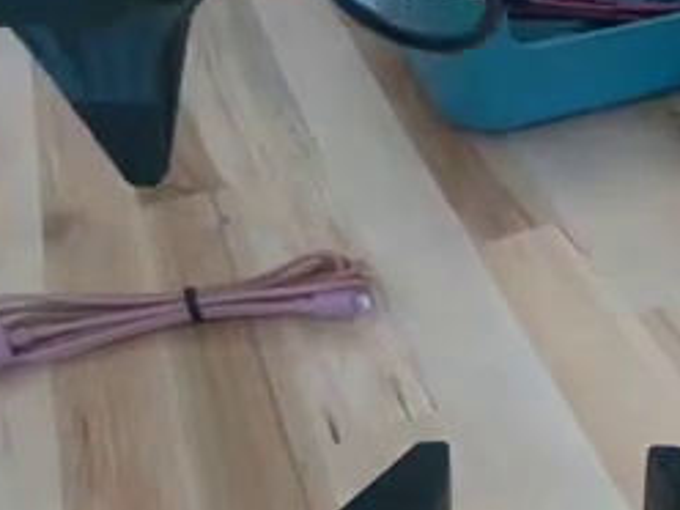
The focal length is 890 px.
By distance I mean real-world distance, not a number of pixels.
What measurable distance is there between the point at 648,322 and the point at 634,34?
144 mm

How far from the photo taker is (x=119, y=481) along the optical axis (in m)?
0.31

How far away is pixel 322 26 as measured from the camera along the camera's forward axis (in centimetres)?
53.3

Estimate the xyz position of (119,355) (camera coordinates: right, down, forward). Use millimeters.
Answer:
(-84, 39, 359)

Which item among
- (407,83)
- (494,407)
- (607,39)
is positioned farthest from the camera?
(407,83)

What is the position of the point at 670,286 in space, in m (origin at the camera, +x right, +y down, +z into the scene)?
(0.132, 0.012, 0.344)

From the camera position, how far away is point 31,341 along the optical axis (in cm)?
35.9

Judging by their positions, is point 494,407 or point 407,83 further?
point 407,83

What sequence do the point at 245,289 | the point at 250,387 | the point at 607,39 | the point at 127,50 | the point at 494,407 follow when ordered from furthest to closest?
1. the point at 607,39
2. the point at 245,289
3. the point at 250,387
4. the point at 494,407
5. the point at 127,50

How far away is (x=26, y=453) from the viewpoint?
1.077ft

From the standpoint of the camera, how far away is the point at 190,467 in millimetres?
313

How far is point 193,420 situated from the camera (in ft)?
1.08

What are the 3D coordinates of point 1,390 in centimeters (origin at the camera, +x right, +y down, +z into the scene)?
(-12.6, 5.2, 35.3)

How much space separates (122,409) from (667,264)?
0.721ft

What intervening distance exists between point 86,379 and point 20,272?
0.250ft

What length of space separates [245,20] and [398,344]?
0.28 m

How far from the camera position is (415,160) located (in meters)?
0.43

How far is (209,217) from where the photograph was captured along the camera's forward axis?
414 millimetres

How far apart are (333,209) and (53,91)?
7.67 inches

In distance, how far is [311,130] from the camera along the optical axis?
45.5 cm

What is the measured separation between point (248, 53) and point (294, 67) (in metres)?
0.03

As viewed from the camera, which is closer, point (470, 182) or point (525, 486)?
point (525, 486)

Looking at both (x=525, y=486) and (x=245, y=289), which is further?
(x=245, y=289)
